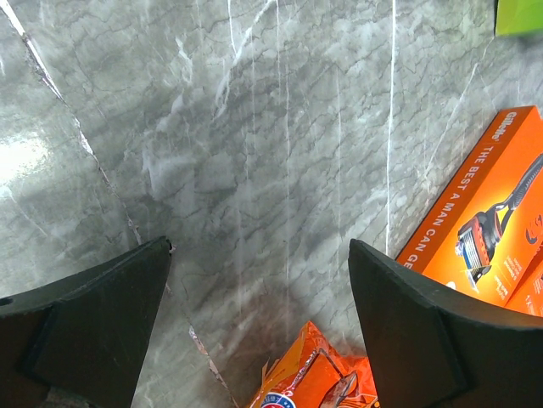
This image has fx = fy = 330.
Please verify whether the lens is less than 100 millimeters from the spot at (314, 283). Answer: no
I'm checking: the spot at (320, 205) further than 400 millimeters from the camera? Answer: no
Relative to the camera, is the spot at (76, 315) nearer than the spot at (344, 225)? Answer: yes
Is it the case that the spot at (277, 317) is closer to the camera than the spot at (65, 294)? Answer: no
depth from camera for the spot at (296, 22) Answer: ~169 millimeters
How far off is the spot at (344, 225) from the spot at (65, 294)? Answer: ~153 millimeters
